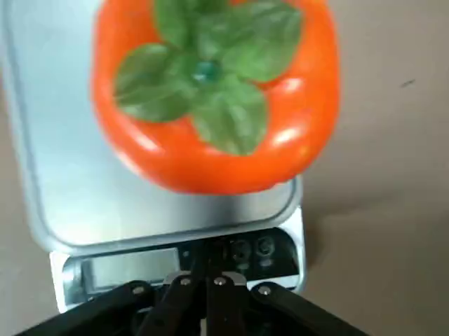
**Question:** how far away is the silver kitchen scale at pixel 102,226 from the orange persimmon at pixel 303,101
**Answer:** 11.9 centimeters.

